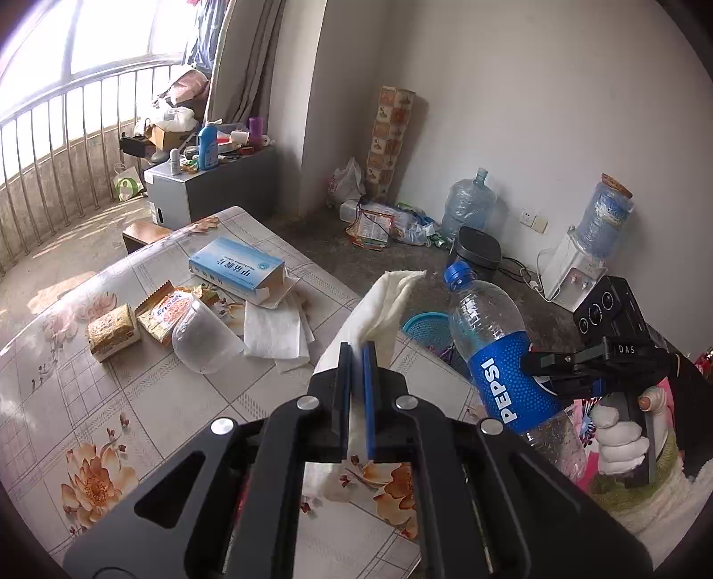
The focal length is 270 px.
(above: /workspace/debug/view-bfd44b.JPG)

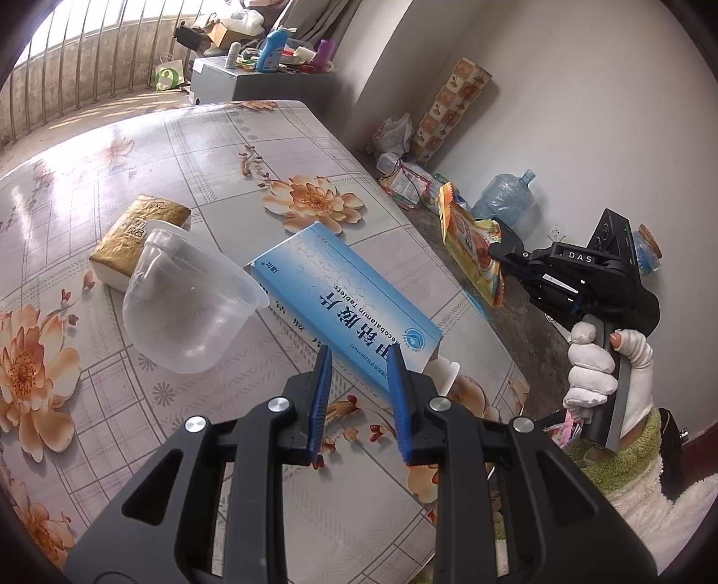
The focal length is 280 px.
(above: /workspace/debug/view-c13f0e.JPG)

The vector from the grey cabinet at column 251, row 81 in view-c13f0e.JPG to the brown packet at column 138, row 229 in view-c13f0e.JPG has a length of 3 ft.
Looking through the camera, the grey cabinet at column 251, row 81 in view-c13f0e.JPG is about 2 ft away.
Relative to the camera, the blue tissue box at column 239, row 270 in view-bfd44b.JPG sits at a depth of 1 ft.
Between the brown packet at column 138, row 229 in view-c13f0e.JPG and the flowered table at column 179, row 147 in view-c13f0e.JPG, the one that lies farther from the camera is the flowered table.
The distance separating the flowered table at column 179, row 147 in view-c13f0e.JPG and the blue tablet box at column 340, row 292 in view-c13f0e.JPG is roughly 1 ft.
